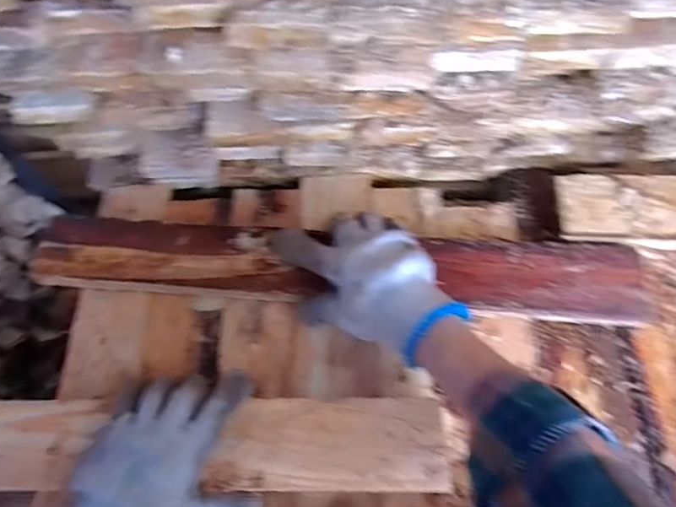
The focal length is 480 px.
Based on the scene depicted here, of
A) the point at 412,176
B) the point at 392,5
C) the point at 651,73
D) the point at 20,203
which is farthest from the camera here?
the point at 20,203

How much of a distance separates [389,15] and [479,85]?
0.364 feet

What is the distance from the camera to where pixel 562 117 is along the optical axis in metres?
0.460

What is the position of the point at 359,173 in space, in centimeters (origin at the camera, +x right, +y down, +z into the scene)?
(2.3, -8.4, 52.7)

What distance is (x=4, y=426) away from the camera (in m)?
0.403

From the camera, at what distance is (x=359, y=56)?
39.6 cm

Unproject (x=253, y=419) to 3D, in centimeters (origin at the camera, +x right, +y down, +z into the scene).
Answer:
(-6.9, 13.6, 38.5)

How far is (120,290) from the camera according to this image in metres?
0.472

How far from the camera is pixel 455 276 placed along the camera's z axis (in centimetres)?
44.1

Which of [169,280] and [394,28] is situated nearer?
[394,28]

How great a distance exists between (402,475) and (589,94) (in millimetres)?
379

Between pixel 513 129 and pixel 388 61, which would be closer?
pixel 388 61

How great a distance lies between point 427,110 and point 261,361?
270 millimetres

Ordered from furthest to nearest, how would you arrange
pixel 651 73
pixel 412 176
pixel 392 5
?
pixel 412 176
pixel 651 73
pixel 392 5

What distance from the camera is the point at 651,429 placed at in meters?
0.390

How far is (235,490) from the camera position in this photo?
0.364 m

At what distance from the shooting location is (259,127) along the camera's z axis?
18.05 inches

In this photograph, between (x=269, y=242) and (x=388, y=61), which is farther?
(x=269, y=242)

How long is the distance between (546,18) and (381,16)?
0.117 meters

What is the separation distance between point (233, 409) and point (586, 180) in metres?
0.398

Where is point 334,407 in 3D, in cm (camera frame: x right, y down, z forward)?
(-0.3, 12.9, 39.5)

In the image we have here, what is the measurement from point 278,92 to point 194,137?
0.420ft

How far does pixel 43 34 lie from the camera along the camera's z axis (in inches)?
15.03
